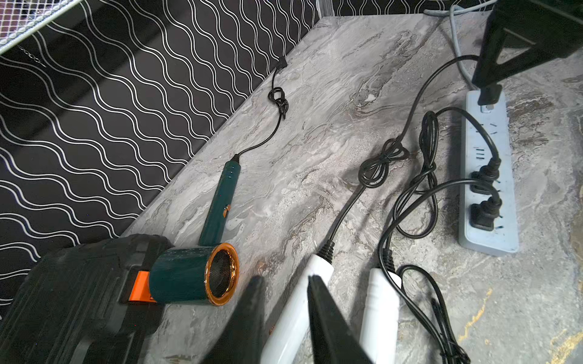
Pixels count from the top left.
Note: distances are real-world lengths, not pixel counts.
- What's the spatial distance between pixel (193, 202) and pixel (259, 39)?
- That's roughly 44.9 cm.
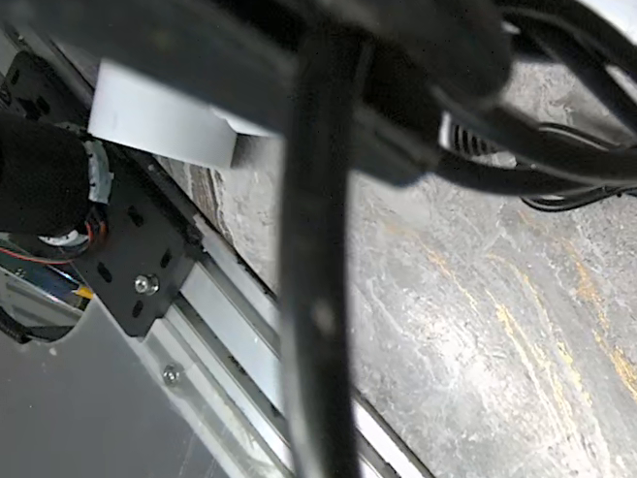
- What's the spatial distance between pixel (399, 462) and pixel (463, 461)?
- That's roughly 3.5 cm.
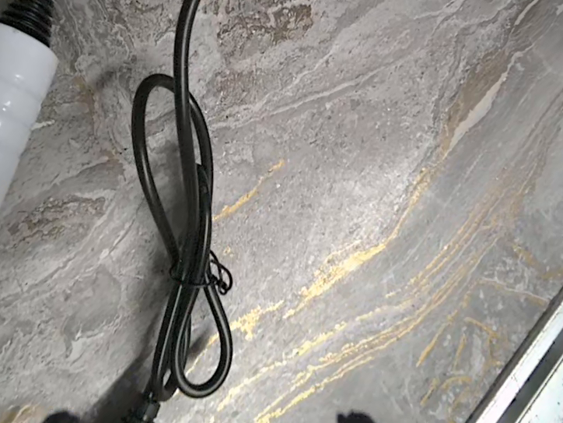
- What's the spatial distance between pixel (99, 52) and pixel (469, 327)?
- That's roughly 21.9 cm.
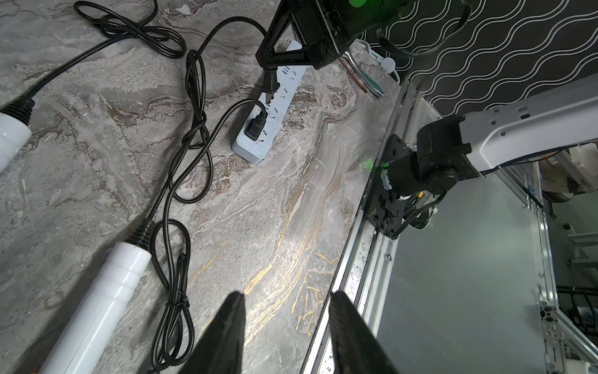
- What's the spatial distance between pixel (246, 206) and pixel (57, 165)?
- That's roughly 19.6 cm.
